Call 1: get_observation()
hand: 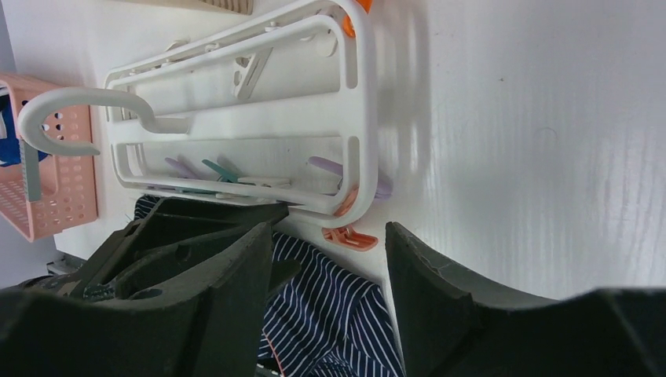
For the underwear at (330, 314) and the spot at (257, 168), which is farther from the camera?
the spot at (257, 168)
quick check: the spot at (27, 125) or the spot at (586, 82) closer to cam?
the spot at (586, 82)
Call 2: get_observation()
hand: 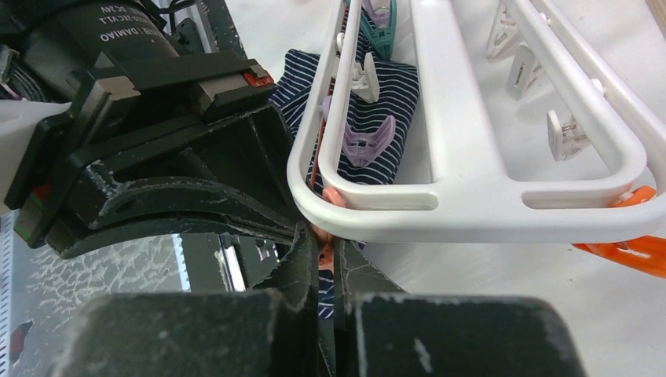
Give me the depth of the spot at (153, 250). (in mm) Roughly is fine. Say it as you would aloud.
four hundred seven millimetres
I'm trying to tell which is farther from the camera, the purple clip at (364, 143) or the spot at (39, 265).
the spot at (39, 265)
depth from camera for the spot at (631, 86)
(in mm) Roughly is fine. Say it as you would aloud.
two hundred forty-four millimetres
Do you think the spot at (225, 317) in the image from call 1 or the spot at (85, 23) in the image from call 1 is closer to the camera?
the spot at (225, 317) in the image from call 1
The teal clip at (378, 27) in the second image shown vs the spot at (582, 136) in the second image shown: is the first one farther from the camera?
yep
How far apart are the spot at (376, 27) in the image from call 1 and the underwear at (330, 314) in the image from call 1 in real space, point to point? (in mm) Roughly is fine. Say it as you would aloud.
two hundred seven millimetres
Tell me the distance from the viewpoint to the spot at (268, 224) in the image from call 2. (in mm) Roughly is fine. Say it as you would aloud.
one hundred fifty-six millimetres
